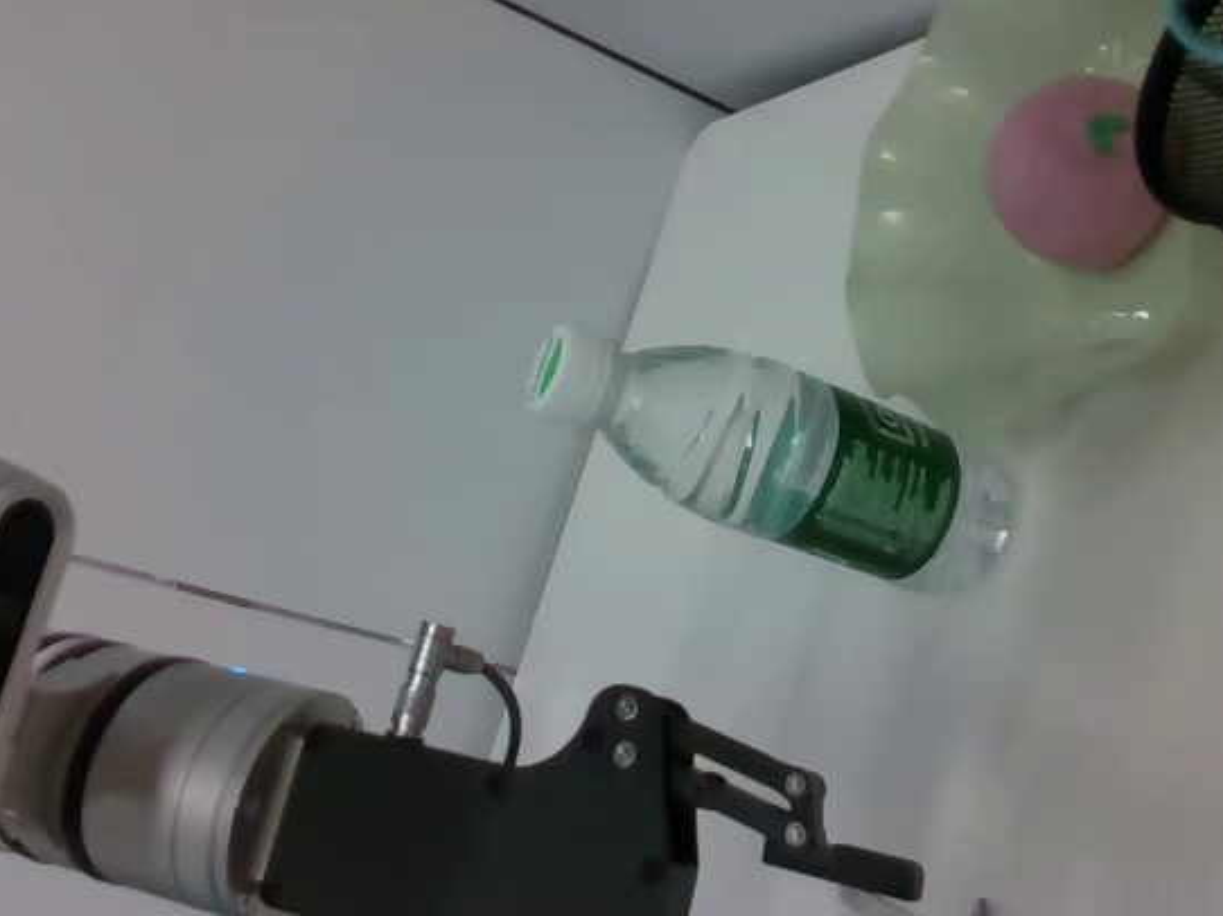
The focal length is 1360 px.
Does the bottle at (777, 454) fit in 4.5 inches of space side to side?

Yes.

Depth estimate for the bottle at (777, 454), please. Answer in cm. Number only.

44.7

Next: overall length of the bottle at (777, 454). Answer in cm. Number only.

17.8

